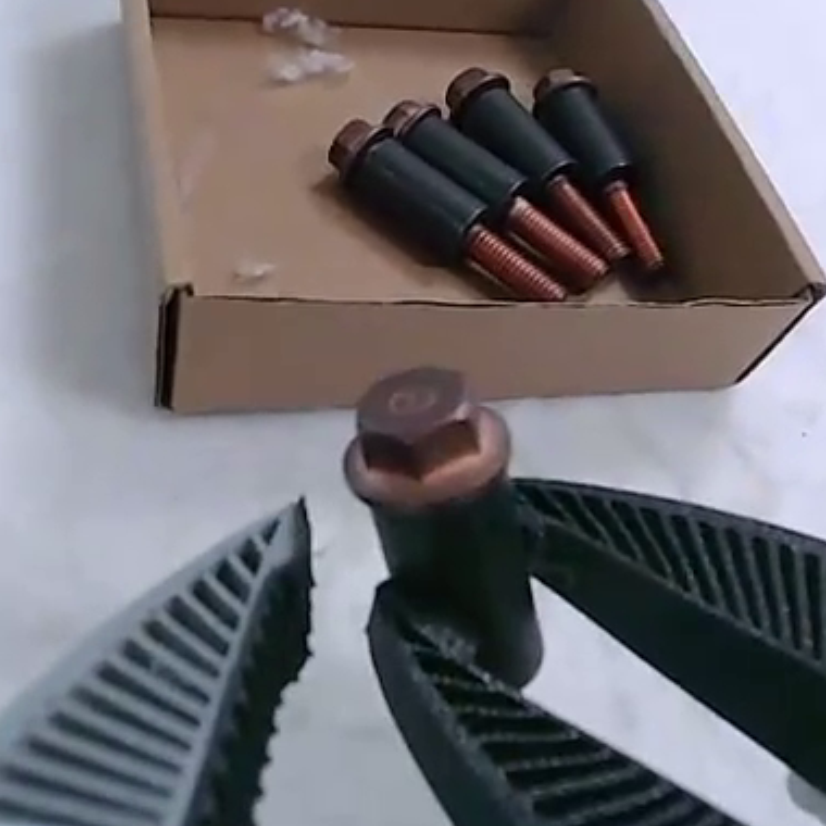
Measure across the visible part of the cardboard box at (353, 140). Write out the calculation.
Physical size ≈ 16.4 cm
Edge pixels: (147, 150), (731, 122)
Size in the image = √((731 − 147)² + (150 − 122)²) = 585 px
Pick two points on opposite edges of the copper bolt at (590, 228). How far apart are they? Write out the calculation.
Physical size ≈ 3.1 cm
Edge pixels: (550, 183), (618, 259)
Size in the image = √((618 − 550)² + (259 − 183)²) = 102 px
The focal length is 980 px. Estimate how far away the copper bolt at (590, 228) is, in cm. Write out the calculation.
Distance = focal length × physical size / size in the image = 980 × 3.1 / 102 = 29.8 cm
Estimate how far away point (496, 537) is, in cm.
11.8
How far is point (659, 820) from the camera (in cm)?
8.3
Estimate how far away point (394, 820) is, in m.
0.192
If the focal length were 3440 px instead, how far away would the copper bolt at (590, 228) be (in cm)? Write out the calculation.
Distance = focal length × physical size / size in the image = 3440 × 3.1 / 102 = 104.5 cm
